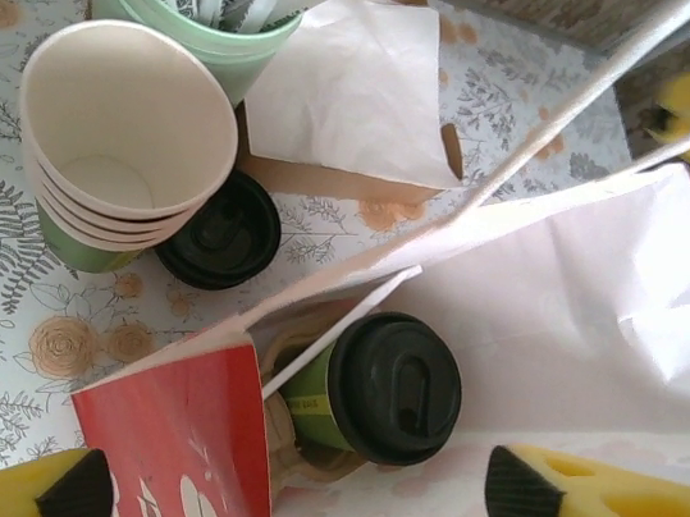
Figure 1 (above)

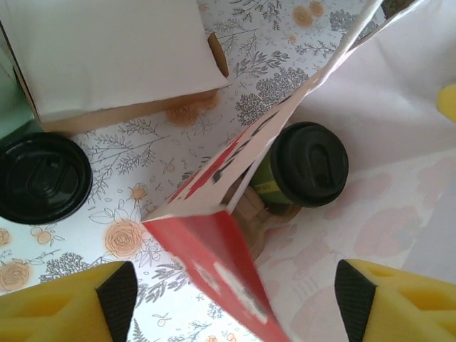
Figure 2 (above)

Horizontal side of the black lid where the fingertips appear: right
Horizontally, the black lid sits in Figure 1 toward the left.
